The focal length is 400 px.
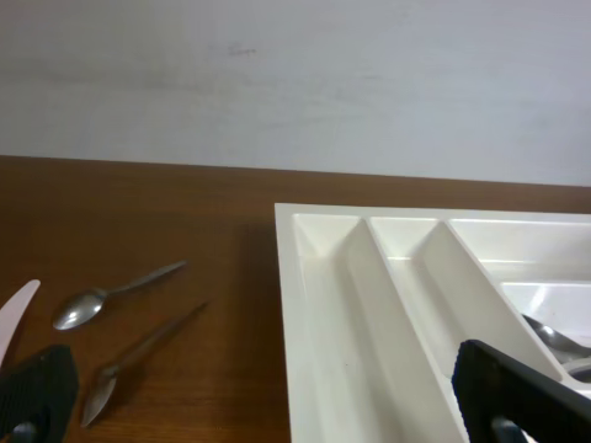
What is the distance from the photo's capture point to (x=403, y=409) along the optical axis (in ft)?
0.934

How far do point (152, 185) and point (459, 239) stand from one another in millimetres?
391

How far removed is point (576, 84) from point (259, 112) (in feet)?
1.466

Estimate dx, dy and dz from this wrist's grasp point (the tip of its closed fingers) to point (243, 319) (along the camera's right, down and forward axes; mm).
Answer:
(-38, 50, 247)

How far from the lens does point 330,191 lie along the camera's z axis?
22.37 inches

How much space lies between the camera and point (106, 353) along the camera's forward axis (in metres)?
0.294

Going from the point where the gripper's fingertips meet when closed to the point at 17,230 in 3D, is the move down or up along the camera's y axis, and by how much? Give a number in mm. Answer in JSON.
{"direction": "up", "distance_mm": 24}

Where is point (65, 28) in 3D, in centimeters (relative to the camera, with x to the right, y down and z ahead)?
(-30.2, -25.4, 50.3)

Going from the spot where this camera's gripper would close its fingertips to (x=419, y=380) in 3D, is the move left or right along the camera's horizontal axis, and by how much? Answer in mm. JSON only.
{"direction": "right", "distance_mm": 91}

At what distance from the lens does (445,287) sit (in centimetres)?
39.6

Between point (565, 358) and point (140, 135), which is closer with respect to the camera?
point (565, 358)

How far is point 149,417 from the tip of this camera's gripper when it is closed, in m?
0.207

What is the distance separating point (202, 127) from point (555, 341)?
485 mm

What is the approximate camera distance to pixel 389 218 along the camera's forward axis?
1.365ft

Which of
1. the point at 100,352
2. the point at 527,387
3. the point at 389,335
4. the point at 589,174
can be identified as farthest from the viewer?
the point at 589,174

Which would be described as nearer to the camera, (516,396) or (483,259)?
(516,396)

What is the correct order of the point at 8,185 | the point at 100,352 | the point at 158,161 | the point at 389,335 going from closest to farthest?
the point at 100,352 → the point at 389,335 → the point at 8,185 → the point at 158,161

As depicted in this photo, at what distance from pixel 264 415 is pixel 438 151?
48.6 cm

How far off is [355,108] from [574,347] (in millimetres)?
385

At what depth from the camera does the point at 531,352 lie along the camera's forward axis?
28.4cm

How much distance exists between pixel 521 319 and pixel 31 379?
31.5 cm

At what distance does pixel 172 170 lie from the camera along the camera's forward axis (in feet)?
1.923

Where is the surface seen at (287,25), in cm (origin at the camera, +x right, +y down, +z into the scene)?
(-1.1, -25.6, 51.9)

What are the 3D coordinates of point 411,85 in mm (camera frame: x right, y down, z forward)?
(161, -190, 568)

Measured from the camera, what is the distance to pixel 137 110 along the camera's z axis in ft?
1.837

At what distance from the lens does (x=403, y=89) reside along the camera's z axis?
57.0cm

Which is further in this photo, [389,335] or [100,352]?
[389,335]
